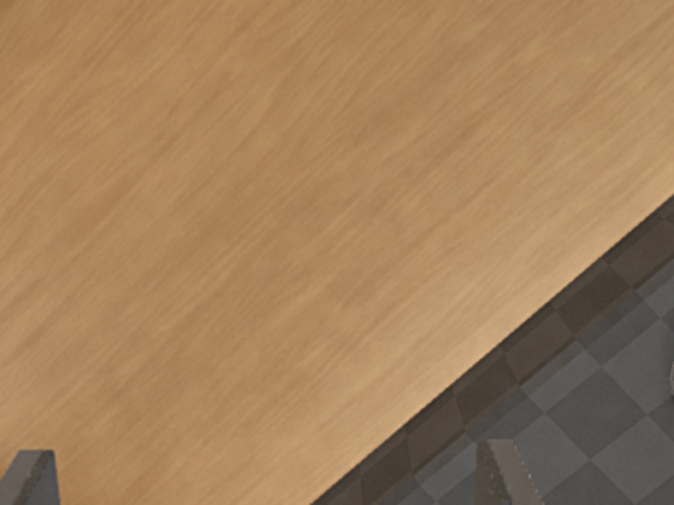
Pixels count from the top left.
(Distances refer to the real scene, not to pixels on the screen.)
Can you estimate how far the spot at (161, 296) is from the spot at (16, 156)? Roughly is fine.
roughly 232 mm
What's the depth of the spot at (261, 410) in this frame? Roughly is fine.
roughly 1109 mm
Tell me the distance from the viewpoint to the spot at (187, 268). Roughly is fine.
roughly 1057 mm
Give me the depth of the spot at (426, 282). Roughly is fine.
roughly 1064 mm
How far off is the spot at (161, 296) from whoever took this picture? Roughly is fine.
roughly 1066 mm
